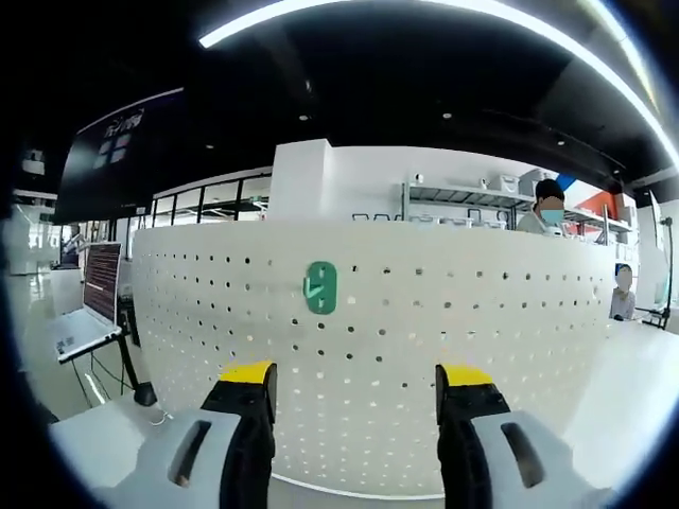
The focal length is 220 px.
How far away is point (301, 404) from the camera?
0.631ft

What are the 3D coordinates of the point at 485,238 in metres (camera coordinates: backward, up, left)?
(-0.159, 0.019, -0.109)

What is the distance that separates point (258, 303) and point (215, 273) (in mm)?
62

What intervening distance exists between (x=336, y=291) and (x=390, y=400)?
115 millimetres

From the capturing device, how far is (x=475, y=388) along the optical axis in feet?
0.227

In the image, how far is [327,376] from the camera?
186mm

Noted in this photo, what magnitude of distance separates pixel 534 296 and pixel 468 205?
9.063ft

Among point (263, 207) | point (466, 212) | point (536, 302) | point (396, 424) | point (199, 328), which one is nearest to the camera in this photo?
point (536, 302)

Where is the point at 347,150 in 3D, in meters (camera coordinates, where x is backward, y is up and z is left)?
(-2.761, 1.490, 0.049)

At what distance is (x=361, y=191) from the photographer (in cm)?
270.1

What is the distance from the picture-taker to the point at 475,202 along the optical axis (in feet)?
7.561

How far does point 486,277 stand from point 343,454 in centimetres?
24.3

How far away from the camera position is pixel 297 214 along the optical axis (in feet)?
8.551

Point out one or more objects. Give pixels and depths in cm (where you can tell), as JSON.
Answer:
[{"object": "person", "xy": [543, 207]}, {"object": "white perforated mounting plate", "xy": [509, 350], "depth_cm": 15.6}, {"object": "laptop", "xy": [90, 313]}, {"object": "green hook", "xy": [320, 287], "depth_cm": 18.2}]

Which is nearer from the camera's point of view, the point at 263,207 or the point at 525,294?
the point at 525,294

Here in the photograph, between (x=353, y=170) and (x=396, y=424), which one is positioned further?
(x=353, y=170)

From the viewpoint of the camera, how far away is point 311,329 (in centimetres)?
18.7

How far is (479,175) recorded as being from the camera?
2394mm
